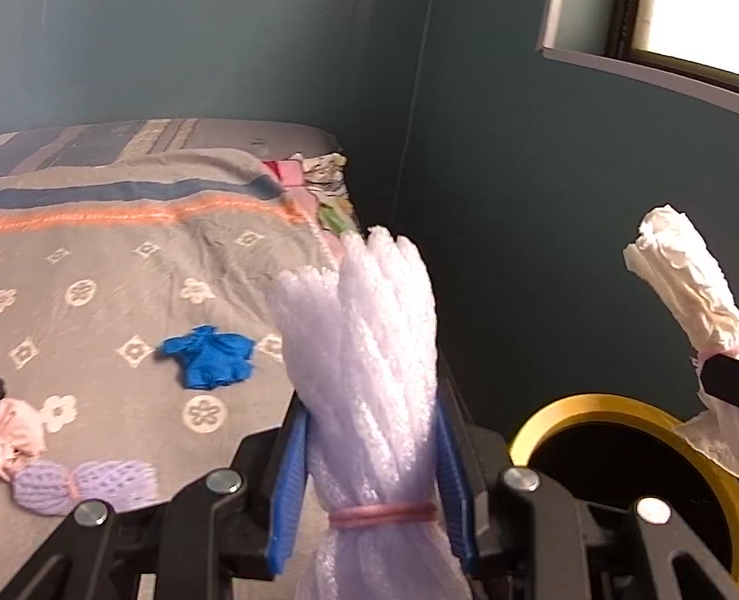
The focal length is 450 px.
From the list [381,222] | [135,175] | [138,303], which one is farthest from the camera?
[381,222]

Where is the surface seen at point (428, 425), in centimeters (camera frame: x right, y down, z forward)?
(1.5, 3.1, 10.6)

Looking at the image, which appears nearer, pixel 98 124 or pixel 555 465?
pixel 555 465

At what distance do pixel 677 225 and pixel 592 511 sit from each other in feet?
0.45

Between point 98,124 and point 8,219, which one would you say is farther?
point 98,124

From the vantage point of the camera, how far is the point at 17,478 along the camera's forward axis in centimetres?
25.8

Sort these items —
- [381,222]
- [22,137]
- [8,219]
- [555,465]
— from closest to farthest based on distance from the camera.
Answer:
[555,465] < [8,219] < [22,137] < [381,222]

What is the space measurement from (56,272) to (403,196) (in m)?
1.37

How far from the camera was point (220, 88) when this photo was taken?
1.44 meters

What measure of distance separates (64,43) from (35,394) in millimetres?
1558

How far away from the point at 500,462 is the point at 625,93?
71.2 cm

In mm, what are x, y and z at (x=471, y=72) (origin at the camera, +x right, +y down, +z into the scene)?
(286, -637, 1115)

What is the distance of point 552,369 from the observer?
0.79 metres

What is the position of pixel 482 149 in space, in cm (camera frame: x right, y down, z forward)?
(28.9, -38.2, 106.7)

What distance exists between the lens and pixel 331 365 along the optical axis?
0.350 feet

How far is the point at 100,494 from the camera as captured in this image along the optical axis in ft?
0.94

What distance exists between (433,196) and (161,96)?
1.07m

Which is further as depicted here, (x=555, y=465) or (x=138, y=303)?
(x=138, y=303)

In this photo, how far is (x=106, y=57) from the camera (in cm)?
126.4

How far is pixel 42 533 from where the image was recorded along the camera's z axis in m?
0.26

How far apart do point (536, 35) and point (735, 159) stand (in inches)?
22.73

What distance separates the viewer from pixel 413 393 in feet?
0.35

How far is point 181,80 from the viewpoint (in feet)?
4.56
